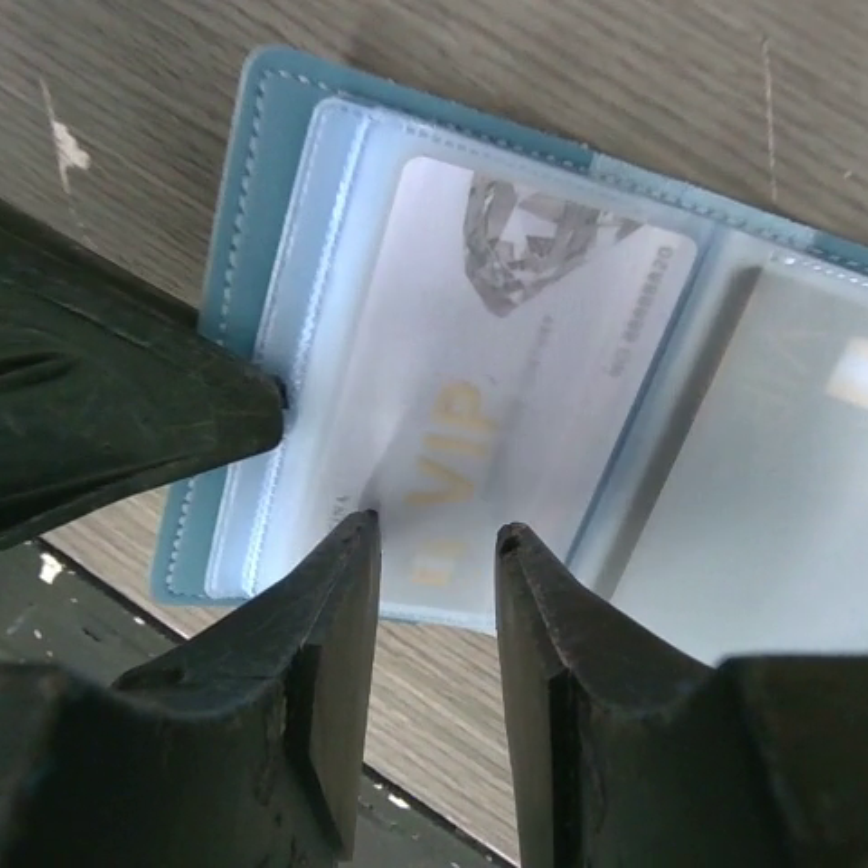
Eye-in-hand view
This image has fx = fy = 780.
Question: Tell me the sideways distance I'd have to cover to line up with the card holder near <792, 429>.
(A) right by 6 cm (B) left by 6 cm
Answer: (A)

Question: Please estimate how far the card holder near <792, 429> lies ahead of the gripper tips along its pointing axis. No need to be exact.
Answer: 1 cm

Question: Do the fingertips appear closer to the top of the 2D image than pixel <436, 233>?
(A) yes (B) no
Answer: (B)

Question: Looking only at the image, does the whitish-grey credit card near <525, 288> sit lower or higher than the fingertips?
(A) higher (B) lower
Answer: (A)

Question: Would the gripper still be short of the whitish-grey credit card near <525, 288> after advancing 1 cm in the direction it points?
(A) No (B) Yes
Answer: (B)

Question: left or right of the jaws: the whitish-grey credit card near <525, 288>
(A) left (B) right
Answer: (B)

